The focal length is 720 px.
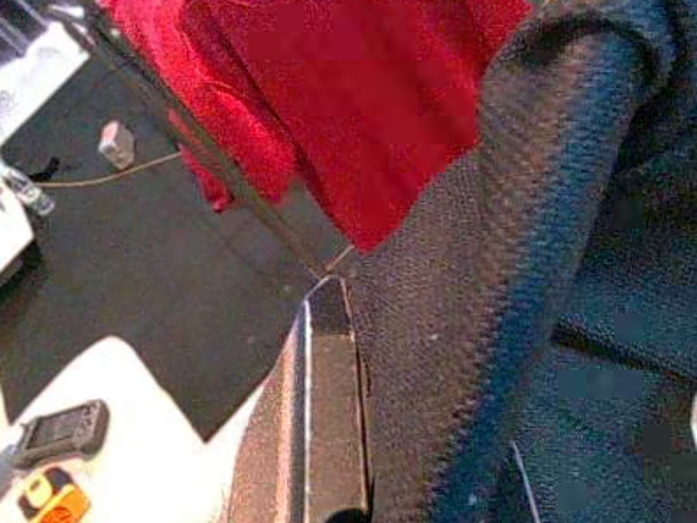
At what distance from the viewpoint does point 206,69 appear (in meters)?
0.97

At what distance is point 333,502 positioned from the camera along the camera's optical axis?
67 millimetres

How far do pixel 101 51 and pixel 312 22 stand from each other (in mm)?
267

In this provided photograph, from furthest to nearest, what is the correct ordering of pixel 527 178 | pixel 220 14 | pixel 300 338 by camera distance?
pixel 220 14
pixel 300 338
pixel 527 178

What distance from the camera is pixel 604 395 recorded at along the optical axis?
95 millimetres

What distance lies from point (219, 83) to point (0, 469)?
29.47 inches

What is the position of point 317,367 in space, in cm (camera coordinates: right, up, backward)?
(-0.3, -1.1, -7.9)

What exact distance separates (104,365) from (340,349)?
1.26 m

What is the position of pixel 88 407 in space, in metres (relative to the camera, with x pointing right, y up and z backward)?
(-0.418, -0.234, -1.151)

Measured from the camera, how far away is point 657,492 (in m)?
0.11

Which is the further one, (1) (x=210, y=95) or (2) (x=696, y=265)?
(1) (x=210, y=95)

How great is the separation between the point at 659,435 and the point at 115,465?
1098mm

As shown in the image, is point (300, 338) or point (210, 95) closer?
point (300, 338)

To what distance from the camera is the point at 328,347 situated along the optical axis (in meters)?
0.08

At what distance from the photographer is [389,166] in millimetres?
1052

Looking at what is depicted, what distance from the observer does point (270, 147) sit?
3.273 ft

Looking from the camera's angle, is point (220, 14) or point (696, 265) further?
point (220, 14)

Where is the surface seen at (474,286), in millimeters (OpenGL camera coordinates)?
(11, -2, -64)

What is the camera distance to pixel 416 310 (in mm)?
72

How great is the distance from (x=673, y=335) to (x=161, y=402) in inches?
44.67

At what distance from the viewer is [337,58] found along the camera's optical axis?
3.008 ft

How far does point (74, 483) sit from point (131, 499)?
11.0 centimetres

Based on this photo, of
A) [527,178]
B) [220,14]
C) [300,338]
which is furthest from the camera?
[220,14]
